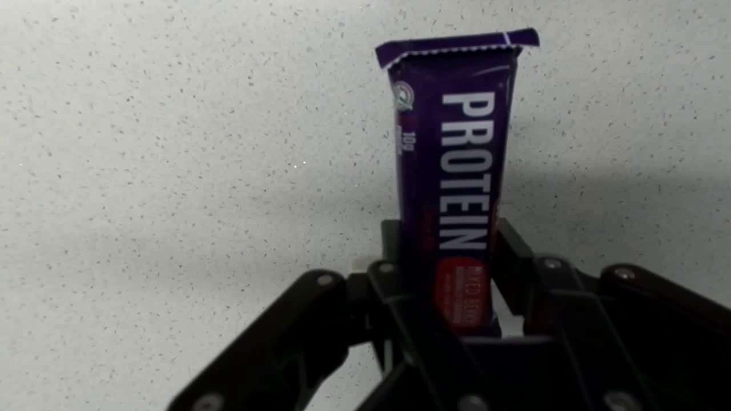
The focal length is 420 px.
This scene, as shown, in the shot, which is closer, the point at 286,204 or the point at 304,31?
the point at 304,31

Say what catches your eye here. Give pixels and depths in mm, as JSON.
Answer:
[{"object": "packet", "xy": [456, 142], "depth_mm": 126}]

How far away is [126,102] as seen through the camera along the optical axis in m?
0.29

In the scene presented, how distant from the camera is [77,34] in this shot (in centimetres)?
27.9

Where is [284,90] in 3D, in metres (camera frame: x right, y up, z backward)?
(-0.059, 0.076, -0.288)

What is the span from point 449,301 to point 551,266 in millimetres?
40

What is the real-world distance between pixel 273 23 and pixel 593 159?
9.55 inches

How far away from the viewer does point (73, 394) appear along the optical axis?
36.3 centimetres

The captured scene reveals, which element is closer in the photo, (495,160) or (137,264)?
(495,160)

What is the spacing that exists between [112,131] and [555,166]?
0.32 metres

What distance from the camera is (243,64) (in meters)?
0.28

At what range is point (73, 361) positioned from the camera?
0.35 meters

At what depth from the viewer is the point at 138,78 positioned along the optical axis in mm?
287

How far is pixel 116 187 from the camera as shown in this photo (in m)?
0.31

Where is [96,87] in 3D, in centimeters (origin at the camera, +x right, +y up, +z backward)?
(-18.9, 7.8, -28.9)

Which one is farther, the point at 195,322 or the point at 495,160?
the point at 195,322

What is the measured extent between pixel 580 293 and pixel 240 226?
262mm

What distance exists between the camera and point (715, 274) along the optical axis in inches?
12.82
